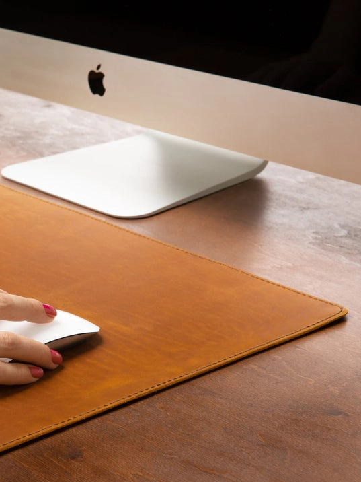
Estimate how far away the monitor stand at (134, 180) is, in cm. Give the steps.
Opposite edges: (1, 175), (266, 161)
True size ≈ 25.4 cm
Size in pixels = sqrt((266 - 1)^2 + (175 - 161)^2) = 265 px
Focal length ≈ 1760 px
Distance = focal length * true size / size in pixels = 1760 * 25.4 / 265 = 168.7 cm
